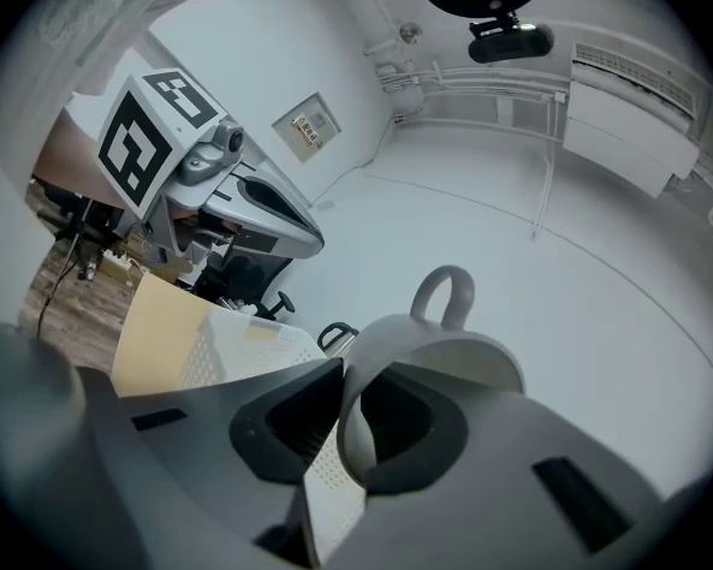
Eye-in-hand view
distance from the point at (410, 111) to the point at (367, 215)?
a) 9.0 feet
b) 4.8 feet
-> b) 4.8 feet
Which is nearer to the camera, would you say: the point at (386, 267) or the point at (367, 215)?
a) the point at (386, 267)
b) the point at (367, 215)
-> a) the point at (386, 267)
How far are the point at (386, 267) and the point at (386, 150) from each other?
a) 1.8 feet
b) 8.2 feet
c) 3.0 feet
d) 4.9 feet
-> d) 4.9 feet
